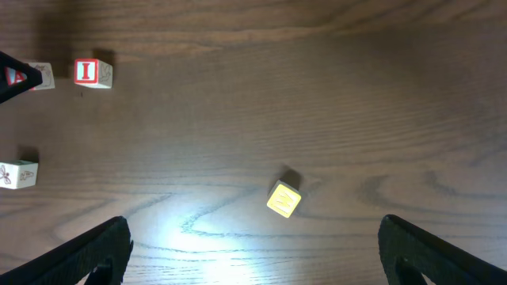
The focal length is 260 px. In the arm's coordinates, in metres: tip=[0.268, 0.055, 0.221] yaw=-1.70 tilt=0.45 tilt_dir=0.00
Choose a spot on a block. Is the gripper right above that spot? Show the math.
Block: pixel (92, 70)
Spot straight below the gripper: (262, 171)
Error right in the picture ~ -0.205 m
Error up in the picture ~ 0.123 m
Picture right, in the arm's axes = (cos(yaw), sin(yaw)) = (cos(-1.70), sin(-1.70)) = (-0.129, -0.992)
Picture up, in the arm's axes = (-sin(yaw), cos(yaw)) = (0.992, -0.129)
Move = error right * picture right + error up * picture up = -0.205 * (-0.129, -0.992) + 0.123 * (0.992, -0.129) = (0.148, 0.187) m
New position = tip + move = (0.268, 0.055) + (0.148, 0.187) = (0.416, 0.242) m
Length of the move = sqrt(0.148**2 + 0.187**2) = 0.238 m
Lined up (within 0.02 m)? 0.238 >= 0.02, so no
